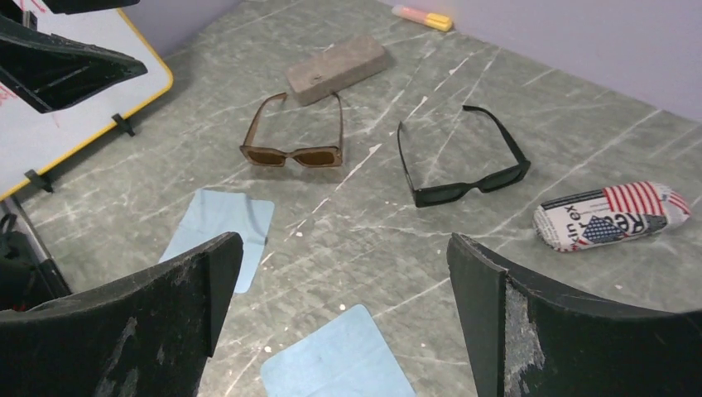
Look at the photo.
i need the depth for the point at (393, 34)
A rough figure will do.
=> roughly 0.65 meters
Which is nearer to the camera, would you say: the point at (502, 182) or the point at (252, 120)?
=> the point at (502, 182)
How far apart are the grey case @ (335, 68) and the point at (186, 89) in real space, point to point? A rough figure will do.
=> roughly 0.29 meters
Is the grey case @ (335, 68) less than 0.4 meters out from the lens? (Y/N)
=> N
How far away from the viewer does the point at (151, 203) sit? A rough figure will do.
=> roughly 0.53 meters
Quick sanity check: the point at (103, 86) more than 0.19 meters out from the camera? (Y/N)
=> Y
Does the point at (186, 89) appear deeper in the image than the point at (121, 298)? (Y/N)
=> Y
